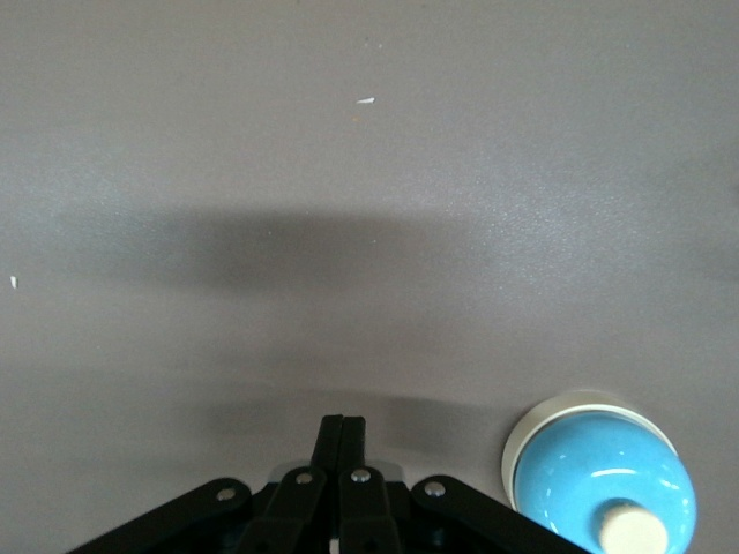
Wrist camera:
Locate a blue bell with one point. (601, 476)
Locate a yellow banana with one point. not in the image
